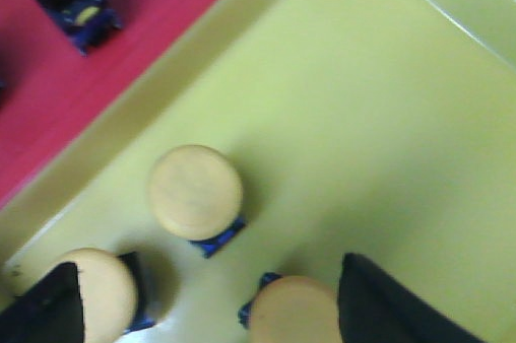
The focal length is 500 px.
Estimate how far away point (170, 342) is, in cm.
25.3
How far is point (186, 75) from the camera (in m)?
0.278
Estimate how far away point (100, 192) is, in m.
0.274
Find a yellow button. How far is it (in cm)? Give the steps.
Location: (195, 192)
Opposite edges: (148, 192), (242, 192)
Size in the image = 242 - 148 = 94 px
Real size ≈ 3.7 cm
Distance = focal length · real size / size in the image = 500 · 3.7 / 94 = 19.7 cm
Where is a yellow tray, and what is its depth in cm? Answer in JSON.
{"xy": [360, 75], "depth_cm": 28.0}
